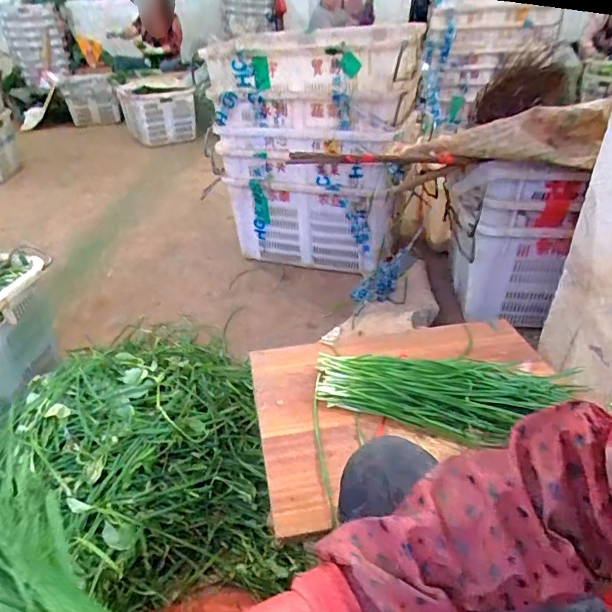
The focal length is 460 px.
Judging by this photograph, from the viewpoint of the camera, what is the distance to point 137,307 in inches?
61.25

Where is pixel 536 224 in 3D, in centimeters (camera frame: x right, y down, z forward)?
(57.3, -20.4, 115.4)

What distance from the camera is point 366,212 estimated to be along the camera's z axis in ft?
5.03

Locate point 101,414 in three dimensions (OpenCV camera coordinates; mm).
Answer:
(-400, 212, 905)

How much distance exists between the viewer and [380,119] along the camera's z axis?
1.37 meters

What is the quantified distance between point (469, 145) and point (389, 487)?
0.89m

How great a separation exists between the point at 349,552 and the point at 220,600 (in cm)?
62.6

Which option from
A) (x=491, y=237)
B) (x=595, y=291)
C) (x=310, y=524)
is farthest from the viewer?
(x=491, y=237)

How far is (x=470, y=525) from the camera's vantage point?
32.4 cm

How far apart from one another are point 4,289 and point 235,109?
87.2cm

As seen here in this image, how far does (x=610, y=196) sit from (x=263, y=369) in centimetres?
76.6

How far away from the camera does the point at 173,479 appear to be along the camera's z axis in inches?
35.22

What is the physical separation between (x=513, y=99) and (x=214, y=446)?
117.7 cm

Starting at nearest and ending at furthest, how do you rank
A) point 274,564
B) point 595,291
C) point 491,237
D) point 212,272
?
point 274,564
point 595,291
point 491,237
point 212,272

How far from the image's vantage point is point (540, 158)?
105.9 cm

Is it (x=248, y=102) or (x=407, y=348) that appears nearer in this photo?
(x=407, y=348)

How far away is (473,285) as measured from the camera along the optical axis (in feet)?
4.25

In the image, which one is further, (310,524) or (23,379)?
(23,379)

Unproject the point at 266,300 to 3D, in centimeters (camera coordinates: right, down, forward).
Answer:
(-13.6, -1.8, 157.7)

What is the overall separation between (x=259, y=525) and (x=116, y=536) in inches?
10.22

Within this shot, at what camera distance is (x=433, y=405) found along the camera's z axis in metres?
0.75

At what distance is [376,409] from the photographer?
2.487 feet

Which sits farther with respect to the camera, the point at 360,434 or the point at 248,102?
the point at 248,102
